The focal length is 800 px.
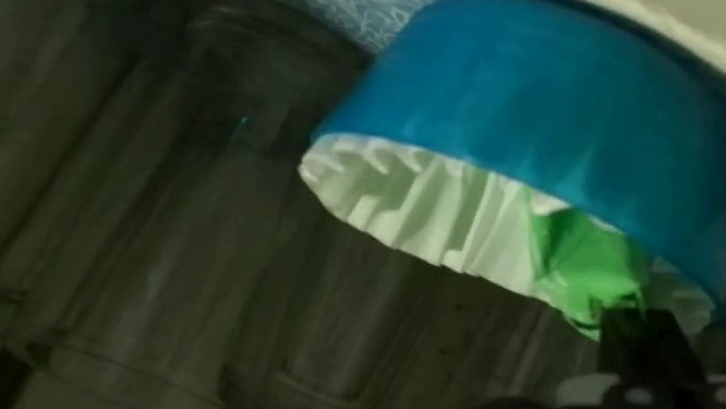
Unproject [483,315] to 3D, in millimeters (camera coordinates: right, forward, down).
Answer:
(57, 375, 53)

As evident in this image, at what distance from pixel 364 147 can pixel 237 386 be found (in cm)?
14.2

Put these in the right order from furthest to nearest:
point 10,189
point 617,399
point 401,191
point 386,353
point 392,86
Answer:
point 386,353 → point 10,189 → point 401,191 → point 392,86 → point 617,399

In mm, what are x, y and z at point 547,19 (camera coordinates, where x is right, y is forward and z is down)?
(40, 175, -40)

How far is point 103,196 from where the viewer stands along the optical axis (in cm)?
29.6

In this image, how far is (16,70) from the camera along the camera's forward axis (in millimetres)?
290

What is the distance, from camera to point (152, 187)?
0.299m

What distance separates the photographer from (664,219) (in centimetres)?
15.4

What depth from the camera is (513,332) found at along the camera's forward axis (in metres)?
0.364

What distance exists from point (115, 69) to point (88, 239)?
6.6 cm

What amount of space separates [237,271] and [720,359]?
300mm

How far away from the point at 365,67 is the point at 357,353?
0.111m

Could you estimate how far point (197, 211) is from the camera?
0.976 ft

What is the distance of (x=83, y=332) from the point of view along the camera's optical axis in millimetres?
289

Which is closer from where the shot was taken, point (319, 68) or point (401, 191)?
point (401, 191)

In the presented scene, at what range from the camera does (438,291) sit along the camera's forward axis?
349 mm

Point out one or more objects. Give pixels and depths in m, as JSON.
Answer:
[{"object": "green cloth", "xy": [588, 262], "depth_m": 0.167}, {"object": "blue bowl", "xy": [539, 93], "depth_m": 0.163}, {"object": "pleated pale liner", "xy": [428, 202], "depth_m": 0.221}]

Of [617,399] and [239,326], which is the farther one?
[239,326]
